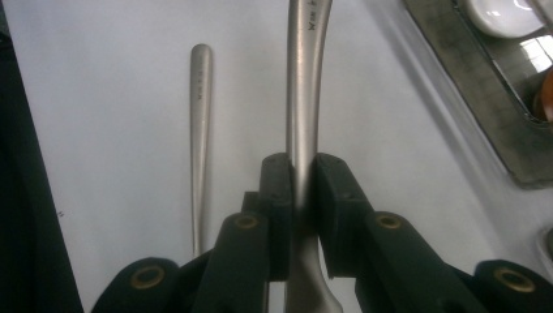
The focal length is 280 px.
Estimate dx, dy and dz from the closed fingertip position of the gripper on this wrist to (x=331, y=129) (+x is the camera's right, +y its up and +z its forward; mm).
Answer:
(25, 23, 58)

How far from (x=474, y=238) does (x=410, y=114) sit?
80mm

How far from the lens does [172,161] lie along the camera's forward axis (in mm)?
162

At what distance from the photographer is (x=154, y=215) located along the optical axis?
0.16 metres

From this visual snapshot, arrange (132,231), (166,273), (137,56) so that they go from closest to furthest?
(166,273), (132,231), (137,56)

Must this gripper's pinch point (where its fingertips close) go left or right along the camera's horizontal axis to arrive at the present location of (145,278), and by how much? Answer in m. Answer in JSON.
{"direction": "left", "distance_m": 0.034}

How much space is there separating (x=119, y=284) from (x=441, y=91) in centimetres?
19.3

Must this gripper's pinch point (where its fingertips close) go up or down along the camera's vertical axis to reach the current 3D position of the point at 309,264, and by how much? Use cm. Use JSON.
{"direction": "down", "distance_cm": 2.7}

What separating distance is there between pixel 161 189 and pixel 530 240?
21.1cm

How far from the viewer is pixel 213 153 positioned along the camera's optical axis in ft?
0.54

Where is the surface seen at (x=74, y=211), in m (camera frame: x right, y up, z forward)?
(-0.110, -0.030, 0.154)

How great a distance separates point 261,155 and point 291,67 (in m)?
0.08

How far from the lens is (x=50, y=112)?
0.17 meters

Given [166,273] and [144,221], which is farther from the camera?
[144,221]

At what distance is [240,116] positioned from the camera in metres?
0.17

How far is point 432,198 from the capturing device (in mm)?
164

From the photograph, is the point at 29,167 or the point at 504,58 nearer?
the point at 29,167

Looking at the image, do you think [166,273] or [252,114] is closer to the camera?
[166,273]

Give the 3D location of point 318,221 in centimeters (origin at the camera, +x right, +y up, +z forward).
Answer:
(1.3, -1.9, 8.5)

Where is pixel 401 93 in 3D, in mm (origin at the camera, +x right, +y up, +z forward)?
(78, 39, 176)

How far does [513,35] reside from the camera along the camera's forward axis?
0.548ft

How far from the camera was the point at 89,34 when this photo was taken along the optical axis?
6.93 inches

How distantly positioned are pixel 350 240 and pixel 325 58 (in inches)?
5.38

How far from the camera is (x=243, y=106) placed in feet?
0.56

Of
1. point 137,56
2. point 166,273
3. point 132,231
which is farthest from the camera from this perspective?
point 137,56

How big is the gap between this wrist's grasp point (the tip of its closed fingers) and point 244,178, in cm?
5.7

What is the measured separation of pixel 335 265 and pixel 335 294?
8.7 centimetres
